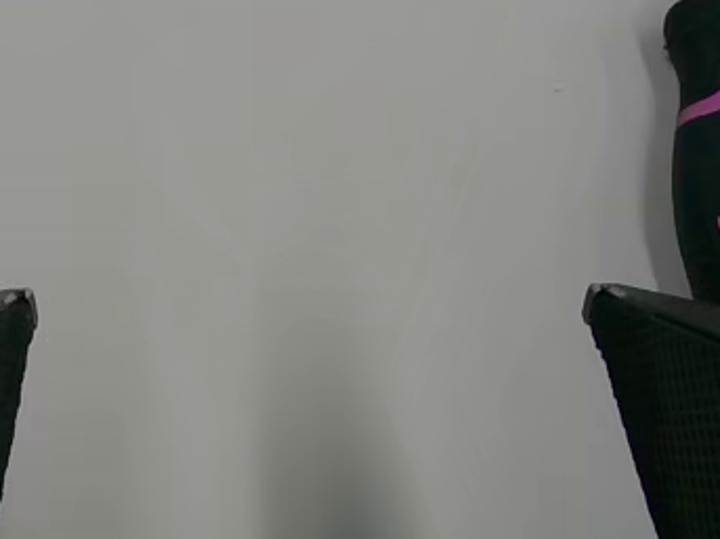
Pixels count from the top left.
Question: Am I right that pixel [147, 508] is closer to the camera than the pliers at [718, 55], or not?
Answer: yep

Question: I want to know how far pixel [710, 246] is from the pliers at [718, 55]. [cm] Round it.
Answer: roughly 5 centimeters

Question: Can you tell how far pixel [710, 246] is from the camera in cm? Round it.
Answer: roughly 18 centimeters

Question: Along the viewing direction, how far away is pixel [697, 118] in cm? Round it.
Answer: roughly 20 centimeters

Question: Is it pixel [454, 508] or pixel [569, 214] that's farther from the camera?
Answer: pixel [569, 214]

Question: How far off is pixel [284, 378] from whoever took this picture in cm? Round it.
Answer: roughly 19 centimeters

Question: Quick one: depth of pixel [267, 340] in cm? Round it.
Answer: roughly 19 centimeters

